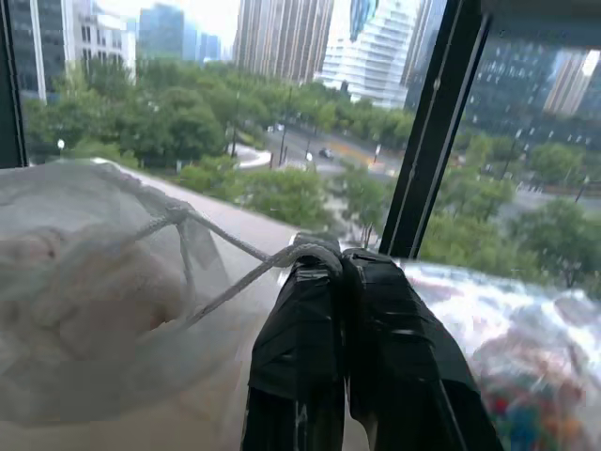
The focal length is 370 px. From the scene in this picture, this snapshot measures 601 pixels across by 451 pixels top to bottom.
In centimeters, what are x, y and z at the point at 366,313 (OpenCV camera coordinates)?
(1.3, 1.6, 6.7)

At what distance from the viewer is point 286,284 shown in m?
0.09

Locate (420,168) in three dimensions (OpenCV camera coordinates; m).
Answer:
(0.228, -0.103, 0.677)

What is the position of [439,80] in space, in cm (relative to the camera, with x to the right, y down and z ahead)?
(23.9, -23.9, 60.9)

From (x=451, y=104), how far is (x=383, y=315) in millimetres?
645

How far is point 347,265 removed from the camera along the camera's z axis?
0.275 ft

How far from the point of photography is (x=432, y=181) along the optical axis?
26.69 inches

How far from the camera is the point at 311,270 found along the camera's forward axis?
0.267 ft

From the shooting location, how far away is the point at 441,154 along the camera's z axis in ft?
2.15

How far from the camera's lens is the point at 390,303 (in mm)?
68

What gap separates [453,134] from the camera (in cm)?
65.2

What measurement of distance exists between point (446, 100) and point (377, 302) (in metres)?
0.64

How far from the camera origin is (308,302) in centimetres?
7.0

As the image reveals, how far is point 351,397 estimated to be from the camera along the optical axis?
7.1cm
